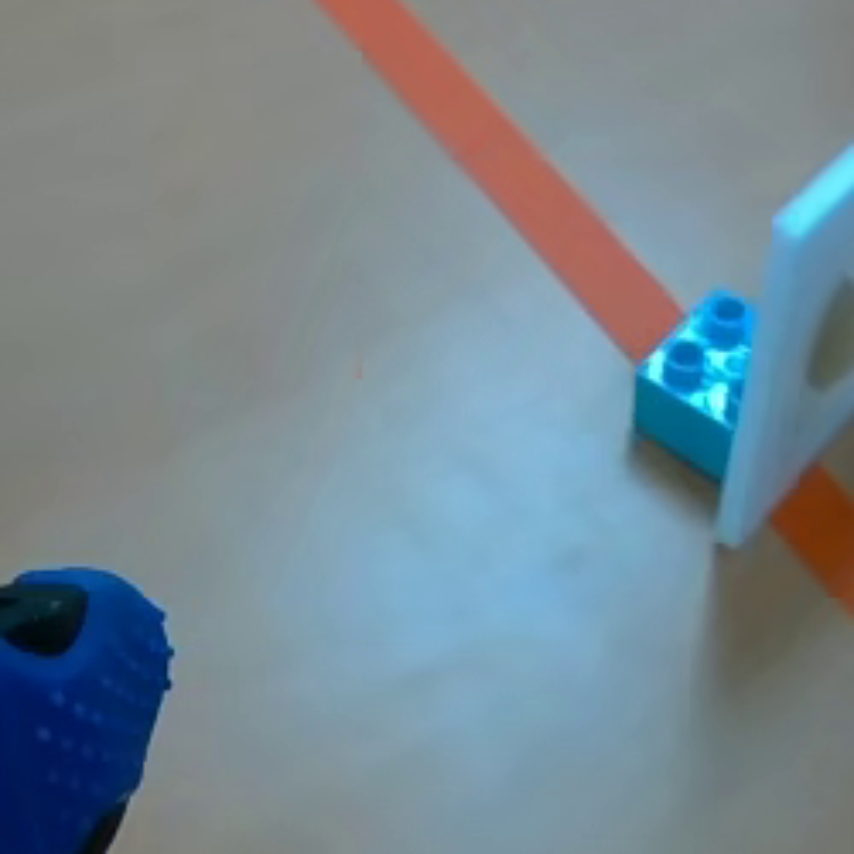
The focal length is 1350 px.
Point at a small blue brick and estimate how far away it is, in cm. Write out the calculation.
Pixel: (691, 387)
Opposite edges: (674, 453), (707, 296)
Apparent size = √((707 - 674)² + (453 - 296)²) = 160 px
Real size ≈ 3.6 cm
Depth = focal length × real size / apparent size = 1350 × 3.6 / 160 = 30.4 cm
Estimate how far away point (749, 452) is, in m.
0.264
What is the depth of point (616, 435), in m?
0.304
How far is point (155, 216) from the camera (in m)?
0.322
